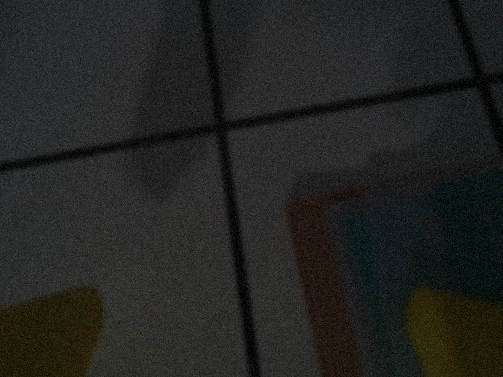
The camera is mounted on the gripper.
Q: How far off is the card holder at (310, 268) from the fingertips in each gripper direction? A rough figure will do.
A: right 19 mm; up 3 mm; forward 13 mm
